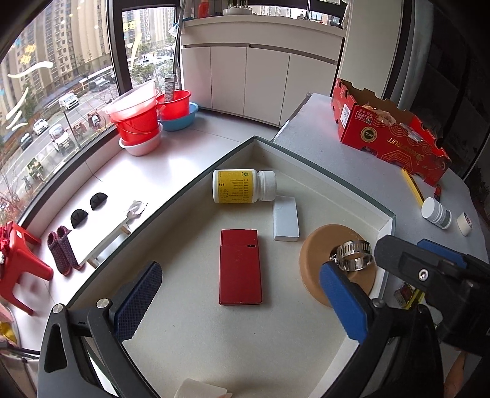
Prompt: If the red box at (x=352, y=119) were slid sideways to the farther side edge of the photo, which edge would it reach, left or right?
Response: Left.

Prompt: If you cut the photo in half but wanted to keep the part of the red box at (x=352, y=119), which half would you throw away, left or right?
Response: Left.

